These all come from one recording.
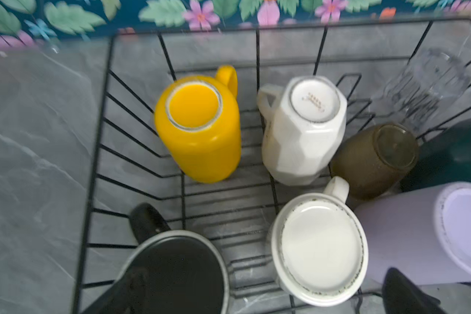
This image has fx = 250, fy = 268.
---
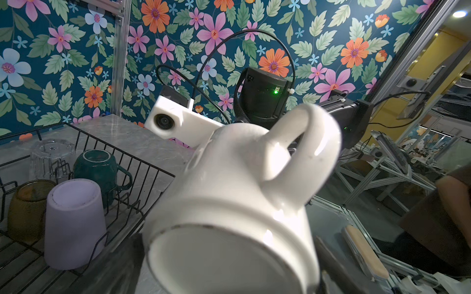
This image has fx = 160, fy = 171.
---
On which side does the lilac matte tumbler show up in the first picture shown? Right.
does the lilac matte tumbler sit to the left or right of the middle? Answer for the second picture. Left.
